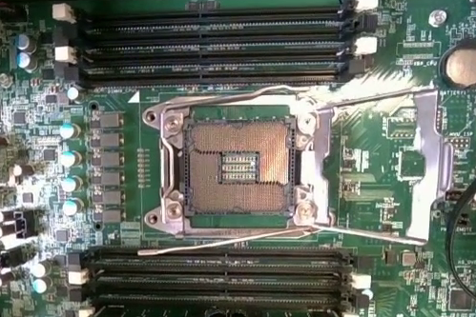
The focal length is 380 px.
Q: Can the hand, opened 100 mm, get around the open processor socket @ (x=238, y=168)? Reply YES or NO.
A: YES
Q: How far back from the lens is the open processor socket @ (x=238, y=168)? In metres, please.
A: ~0.202 m
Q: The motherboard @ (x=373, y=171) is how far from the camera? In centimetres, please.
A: ~19.7 cm
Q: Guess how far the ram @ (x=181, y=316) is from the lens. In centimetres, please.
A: ~19.9 cm
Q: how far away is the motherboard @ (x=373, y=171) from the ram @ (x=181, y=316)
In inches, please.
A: ~5.0 in
